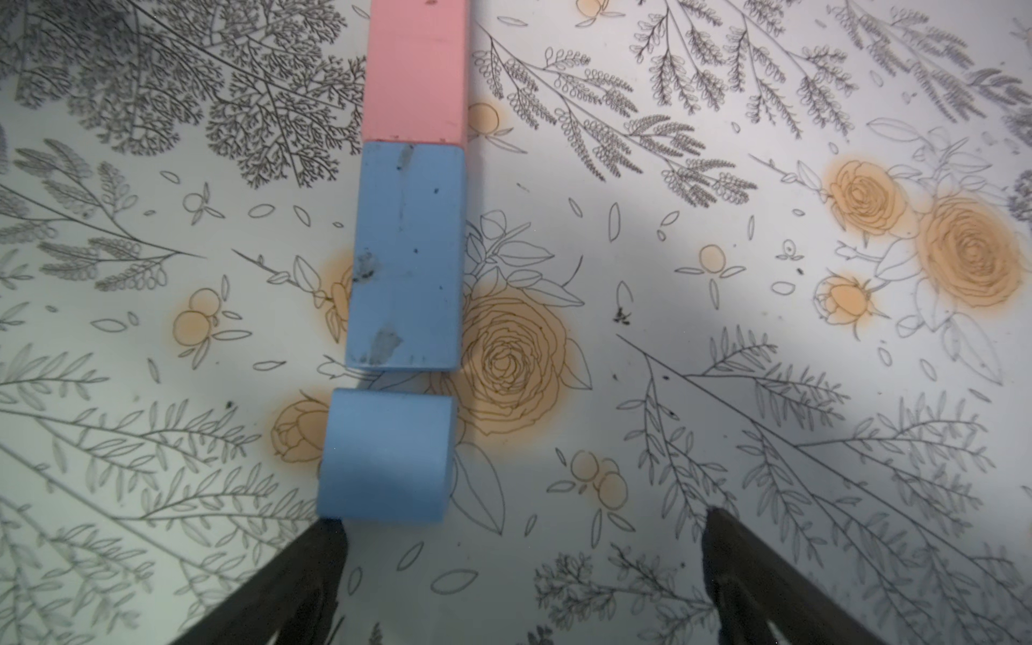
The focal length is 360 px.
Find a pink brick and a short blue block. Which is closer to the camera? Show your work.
Pink brick: at (415, 73), depth ~ 11.2 cm
Short blue block: at (385, 458), depth ~ 9.2 cm
Depths: 9.2 < 11.2
Closer: short blue block
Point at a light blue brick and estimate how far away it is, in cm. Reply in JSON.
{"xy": [404, 256], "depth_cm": 10.2}
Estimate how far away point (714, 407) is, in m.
0.117
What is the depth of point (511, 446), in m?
0.110
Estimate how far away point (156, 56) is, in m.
0.122
